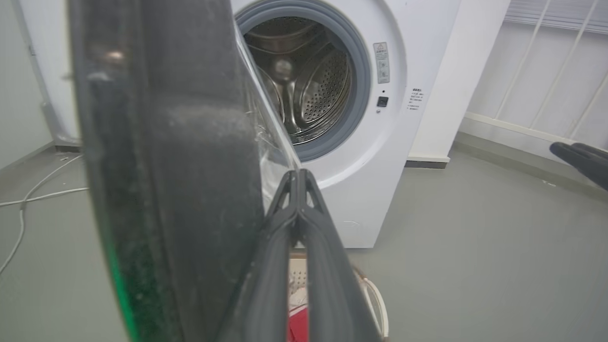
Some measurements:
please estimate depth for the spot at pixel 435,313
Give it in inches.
The camera depth at the spot at pixel 435,313 is 24.8 inches.

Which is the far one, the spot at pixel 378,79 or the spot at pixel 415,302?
In terms of distance to the camera, between the spot at pixel 378,79 and the spot at pixel 415,302 the larger belongs to the spot at pixel 415,302.

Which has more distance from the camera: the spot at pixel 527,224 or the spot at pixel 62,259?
From the camera's viewpoint, the farther of the spot at pixel 62,259 and the spot at pixel 527,224 is the spot at pixel 527,224.

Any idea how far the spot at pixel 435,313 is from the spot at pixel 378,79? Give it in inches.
The estimated distance from the spot at pixel 378,79 to the spot at pixel 435,313 is 24.3 inches.

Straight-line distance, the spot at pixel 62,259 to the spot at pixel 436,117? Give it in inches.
Measured in 3D, the distance from the spot at pixel 62,259 to the spot at pixel 436,117 is 60.9 inches.

